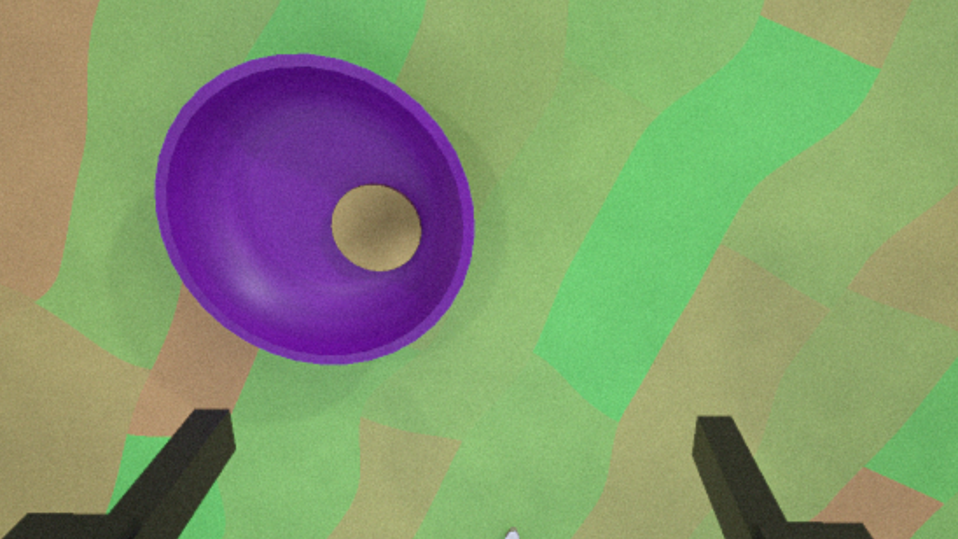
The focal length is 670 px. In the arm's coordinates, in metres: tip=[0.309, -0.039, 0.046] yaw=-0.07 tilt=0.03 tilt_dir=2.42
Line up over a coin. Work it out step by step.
Coin: pixel (376, 226)
Going straight down, the gripper lands at: (487, 305)
Offset right in the image ≈ -0.031 m
Offset up in the image ≈ 0.026 m
Image right, in the arm's axes = (cos(yaw), sin(yaw)) = (cos(-0.07), sin(-0.07)) = (0.998, -0.070)
Image up, in the arm's axes = (-sin(yaw), cos(yaw)) = (0.070, 0.998)
Move = offset right × image right + offset up × image up = -0.031 × (0.998, -0.070) + 0.026 × (0.070, 0.998) = (-0.029, 0.028) m
Target = tip + move = (0.309, -0.039) + (-0.029, 0.028) = (0.280, -0.011) m
Distance to move = √((-0.029)² + 0.028²) = 0.040 m
Lined up before moving (within 0.02 m)? 0.040 ≥ 0.02, so no
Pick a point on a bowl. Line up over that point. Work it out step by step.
Bowl: pixel (280, 200)
Going straight down, the gripper lands at: (487, 305)
Offset right in the image ≈ -0.059 m
Offset up in the image ≈ 0.032 m
Image right, in the arm's axes = (cos(yaw), sin(yaw)) = (cos(-0.07), sin(-0.07)) = (0.998, -0.070)
Image up, in the arm's axes = (-sin(yaw), cos(yaw)) = (0.070, 0.998)
Move = offset right × image right + offset up × image up = -0.059 × (0.998, -0.070) + 0.032 × (0.070, 0.998) = (-0.057, 0.036) m
Target = tip + move = (0.309, -0.039) + (-0.057, 0.036) = (0.252, -0.003) m
Distance to move = √((-0.057)² + 0.036²) = 0.067 m
Lined up before moving (within 0.02 m)? 0.067 ≥ 0.02, so no
